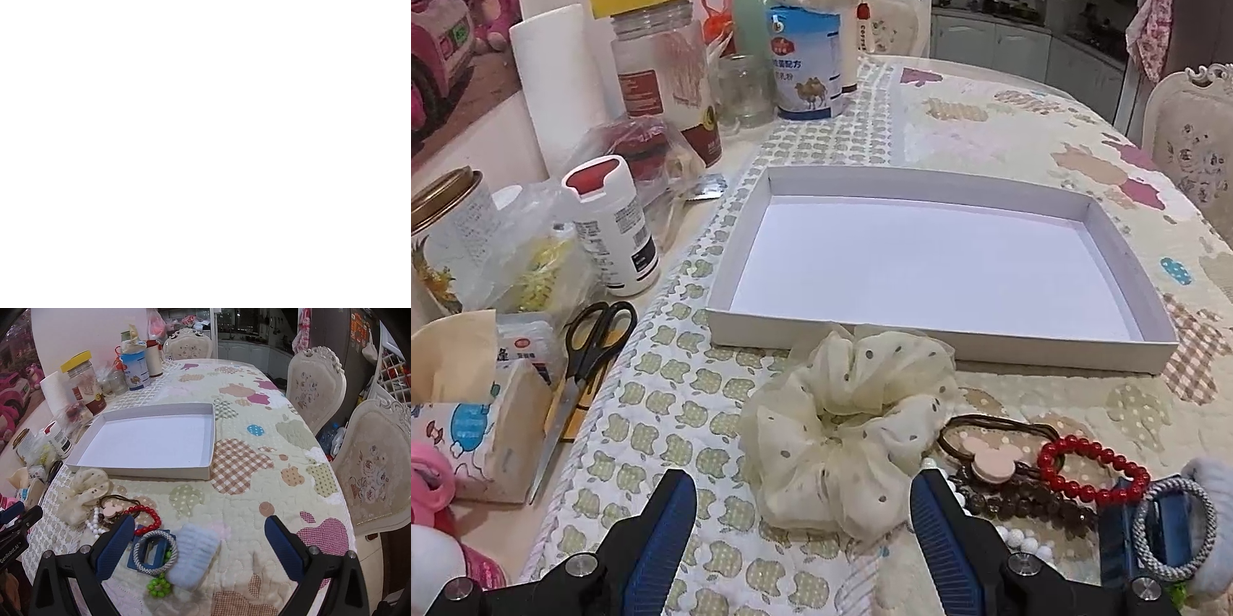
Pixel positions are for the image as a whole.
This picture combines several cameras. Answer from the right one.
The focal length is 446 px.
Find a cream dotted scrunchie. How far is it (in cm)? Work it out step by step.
Position in the image: (849, 423)
Opposite edges: (833, 533), (859, 338)
Size in the image = √((859 − 833)² + (533 − 338)²) = 197 px
True size ≈ 10.2 cm
Distance from the camera = focal length × true size ÷ size in the image = 446 × 10.2 ÷ 197 = 23.1 cm
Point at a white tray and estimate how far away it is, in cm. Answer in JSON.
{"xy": [937, 255], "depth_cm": 34.5}
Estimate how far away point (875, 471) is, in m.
0.20
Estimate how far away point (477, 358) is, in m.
0.22
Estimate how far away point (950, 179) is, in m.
0.38
